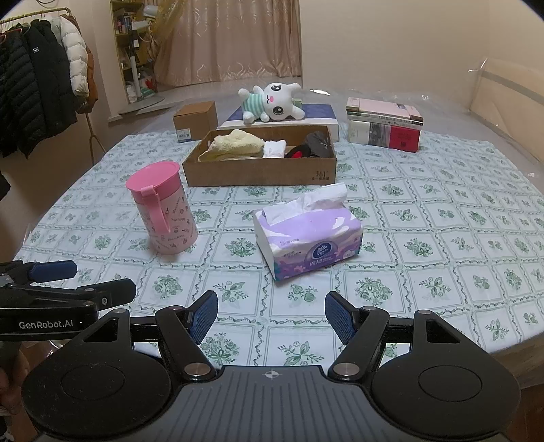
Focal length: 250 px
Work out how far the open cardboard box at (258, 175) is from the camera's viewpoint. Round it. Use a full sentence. The open cardboard box at (258, 175) has a depth from the camera of 21 inches.
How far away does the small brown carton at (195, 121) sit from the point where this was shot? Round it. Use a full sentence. In this image, the depth of the small brown carton at (195, 121) is roughly 30 inches.
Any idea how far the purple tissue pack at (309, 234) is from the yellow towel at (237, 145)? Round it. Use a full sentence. The purple tissue pack at (309, 234) and the yellow towel at (237, 145) are 13 inches apart.
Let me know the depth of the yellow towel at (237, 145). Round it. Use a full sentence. Relative to the camera, the yellow towel at (237, 145) sits at a depth of 21 inches.
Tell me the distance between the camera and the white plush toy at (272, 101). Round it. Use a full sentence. The white plush toy at (272, 101) appears at a camera distance of 26 inches.
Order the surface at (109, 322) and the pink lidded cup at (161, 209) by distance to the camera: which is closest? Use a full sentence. Depth-wise, of the surface at (109, 322) and the pink lidded cup at (161, 209), the nearer is the surface at (109, 322).
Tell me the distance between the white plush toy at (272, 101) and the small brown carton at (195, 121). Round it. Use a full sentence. The segment joining the white plush toy at (272, 101) and the small brown carton at (195, 121) has a length of 11 inches.
